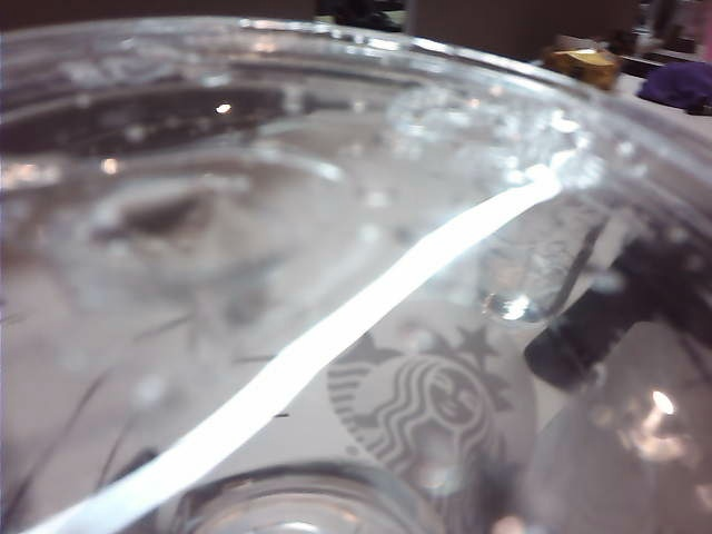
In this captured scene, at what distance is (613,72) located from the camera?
935mm

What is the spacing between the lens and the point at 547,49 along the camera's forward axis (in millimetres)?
993

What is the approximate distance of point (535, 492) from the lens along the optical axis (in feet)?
0.799

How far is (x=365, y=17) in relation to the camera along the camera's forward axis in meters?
0.901

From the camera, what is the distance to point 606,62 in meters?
0.924

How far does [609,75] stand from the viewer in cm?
92.9

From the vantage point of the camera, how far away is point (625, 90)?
0.994 metres

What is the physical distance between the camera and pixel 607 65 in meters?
0.916

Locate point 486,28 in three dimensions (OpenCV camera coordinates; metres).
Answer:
(0.204, -0.404, 0.854)

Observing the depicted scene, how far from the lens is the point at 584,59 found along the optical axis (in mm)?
929
